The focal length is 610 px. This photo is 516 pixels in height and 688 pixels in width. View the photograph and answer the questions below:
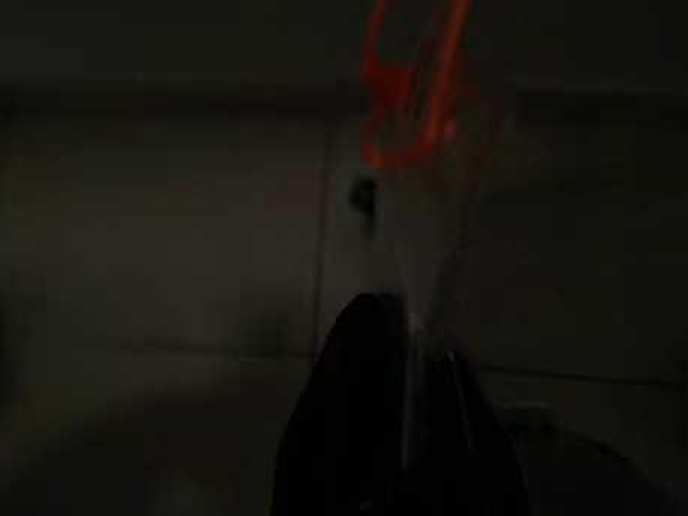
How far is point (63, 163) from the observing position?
30.25 inches

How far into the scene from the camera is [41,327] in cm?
76.3

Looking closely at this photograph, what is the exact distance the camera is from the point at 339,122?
667 millimetres

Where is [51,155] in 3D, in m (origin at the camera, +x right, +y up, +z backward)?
(-0.379, 0.133, -0.769)

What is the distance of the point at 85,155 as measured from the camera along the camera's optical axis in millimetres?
768

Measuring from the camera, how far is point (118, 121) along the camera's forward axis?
766mm

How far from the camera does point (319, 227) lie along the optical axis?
668mm

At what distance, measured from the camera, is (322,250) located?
0.665 m

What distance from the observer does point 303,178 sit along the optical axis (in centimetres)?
67.7

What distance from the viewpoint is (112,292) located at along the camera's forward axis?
0.754m
